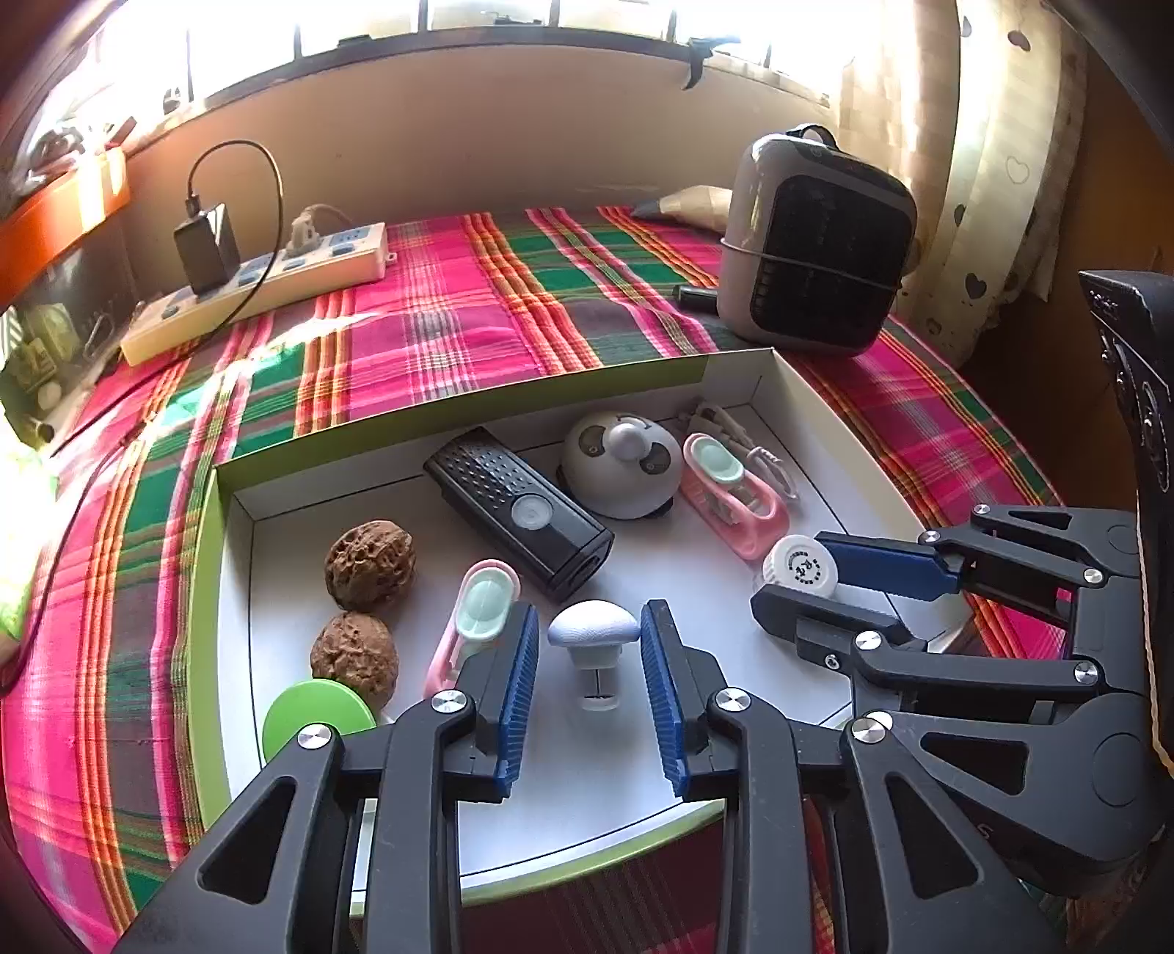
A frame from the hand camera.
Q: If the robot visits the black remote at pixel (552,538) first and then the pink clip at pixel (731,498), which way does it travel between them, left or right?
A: Right
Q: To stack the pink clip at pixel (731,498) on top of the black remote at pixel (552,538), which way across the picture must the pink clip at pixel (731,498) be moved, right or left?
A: Left
